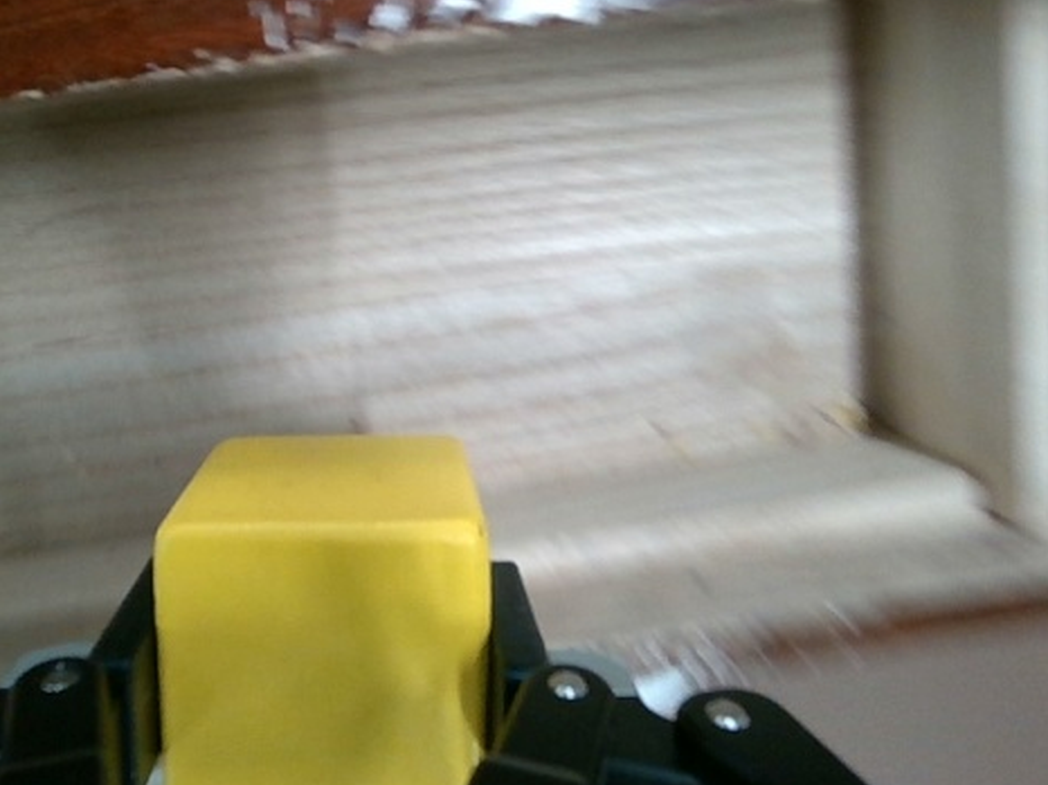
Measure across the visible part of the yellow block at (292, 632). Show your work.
Physical size ≈ 4.9 cm
Opposite edges: (158, 632), (489, 632)
Size in pixels = 489 - 158 = 331 px
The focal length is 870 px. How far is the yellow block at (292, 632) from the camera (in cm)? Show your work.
Distance = focal length · physical size / size in pixels = 870 · 4.9 / 331 = 12.9 cm
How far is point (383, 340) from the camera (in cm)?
23.3
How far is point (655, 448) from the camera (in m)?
0.242
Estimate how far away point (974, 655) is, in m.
0.283
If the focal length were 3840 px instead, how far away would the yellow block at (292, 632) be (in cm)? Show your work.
Distance = focal length · physical size / size in pixels = 3840 · 4.9 / 331 = 56.8 cm
